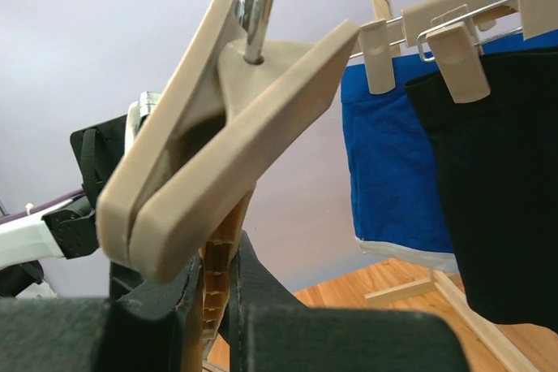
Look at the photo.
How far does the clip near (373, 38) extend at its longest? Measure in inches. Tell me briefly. It's about 2.2 inches long.
